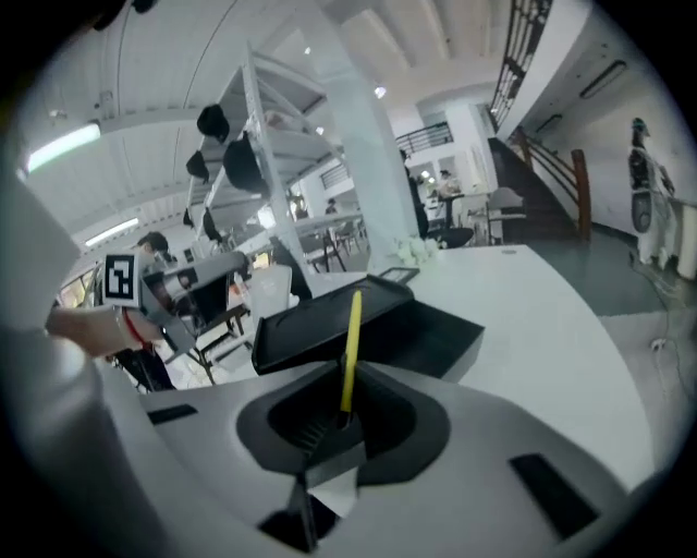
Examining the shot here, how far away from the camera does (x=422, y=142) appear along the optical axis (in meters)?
3.809

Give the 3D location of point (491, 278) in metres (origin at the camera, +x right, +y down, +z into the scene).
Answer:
(0.367, -0.004, 0.352)

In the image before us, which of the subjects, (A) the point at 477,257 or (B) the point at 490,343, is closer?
(B) the point at 490,343

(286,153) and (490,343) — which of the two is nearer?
(490,343)

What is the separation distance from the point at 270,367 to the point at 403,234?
2.480 ft

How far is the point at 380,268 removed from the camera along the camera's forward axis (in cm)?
67.1

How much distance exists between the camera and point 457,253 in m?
0.596

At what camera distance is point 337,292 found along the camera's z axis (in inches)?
13.35

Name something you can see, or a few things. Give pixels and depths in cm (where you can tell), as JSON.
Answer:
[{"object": "utility knife", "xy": [351, 339]}, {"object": "box", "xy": [382, 327], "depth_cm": 22.9}]

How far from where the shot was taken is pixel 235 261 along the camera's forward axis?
0.622 ft

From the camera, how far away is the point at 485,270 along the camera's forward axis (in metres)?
0.399

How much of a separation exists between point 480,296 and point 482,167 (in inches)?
112.23

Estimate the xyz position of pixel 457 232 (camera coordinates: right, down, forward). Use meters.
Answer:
(0.812, -0.359, 1.094)

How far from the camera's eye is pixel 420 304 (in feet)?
0.794

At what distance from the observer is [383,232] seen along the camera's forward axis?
2.657 ft

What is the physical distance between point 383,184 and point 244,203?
44.12 inches

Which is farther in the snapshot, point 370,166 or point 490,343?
point 370,166

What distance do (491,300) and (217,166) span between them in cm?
190.0
